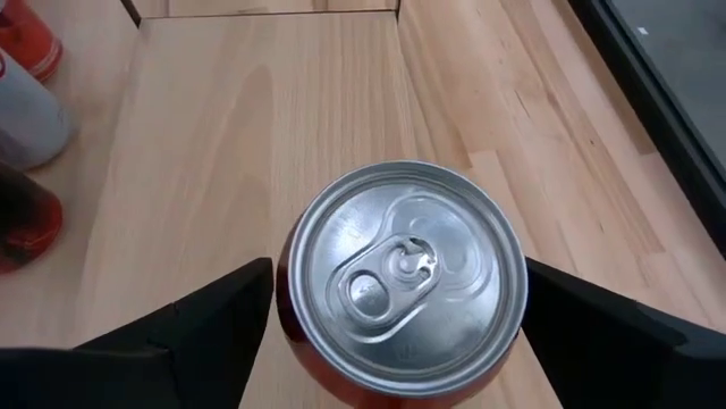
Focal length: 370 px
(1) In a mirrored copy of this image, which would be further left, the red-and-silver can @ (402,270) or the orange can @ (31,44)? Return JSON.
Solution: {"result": "the red-and-silver can"}
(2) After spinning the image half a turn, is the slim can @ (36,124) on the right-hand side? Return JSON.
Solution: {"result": "yes"}
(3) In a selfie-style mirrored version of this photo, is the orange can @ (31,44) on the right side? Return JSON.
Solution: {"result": "yes"}
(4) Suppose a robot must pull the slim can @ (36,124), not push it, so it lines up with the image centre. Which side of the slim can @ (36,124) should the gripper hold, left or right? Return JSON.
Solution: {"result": "right"}
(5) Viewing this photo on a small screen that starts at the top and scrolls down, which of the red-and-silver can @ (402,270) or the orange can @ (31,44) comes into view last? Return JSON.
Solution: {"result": "the red-and-silver can"}
